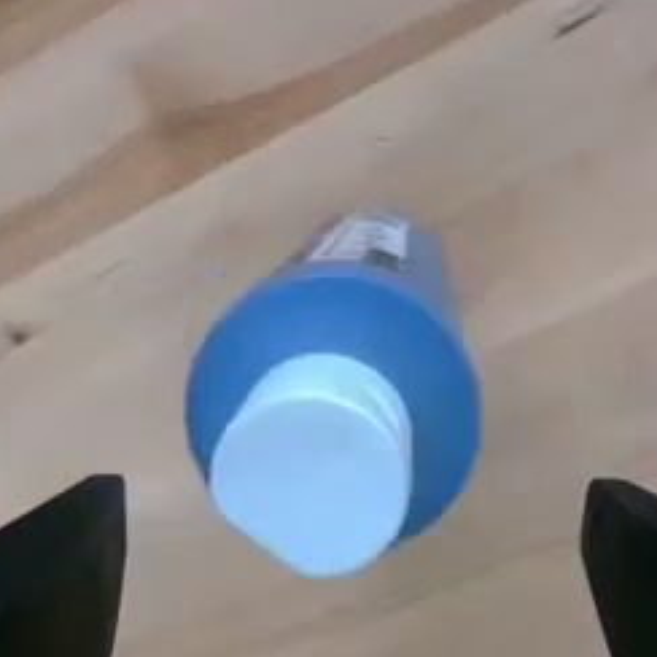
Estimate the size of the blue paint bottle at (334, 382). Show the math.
Physical span: about 4.8 cm
Edges: (257, 286), (440, 515)
Span in pixels = sqrt((440 - 257)^2 + (515 - 286)^2) = 293 px
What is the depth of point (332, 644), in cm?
30.6
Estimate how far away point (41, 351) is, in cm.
29.6
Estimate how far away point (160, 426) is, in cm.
29.6
